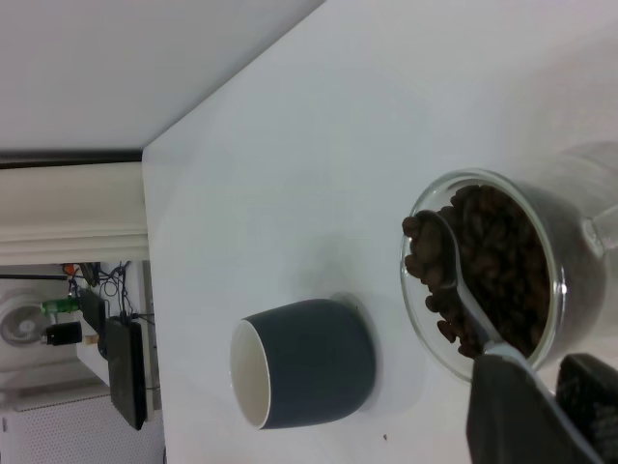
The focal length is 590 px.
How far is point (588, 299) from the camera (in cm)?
21.6
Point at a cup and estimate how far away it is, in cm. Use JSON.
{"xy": [301, 357], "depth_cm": 40.4}
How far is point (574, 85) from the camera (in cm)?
27.6
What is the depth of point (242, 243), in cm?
64.7
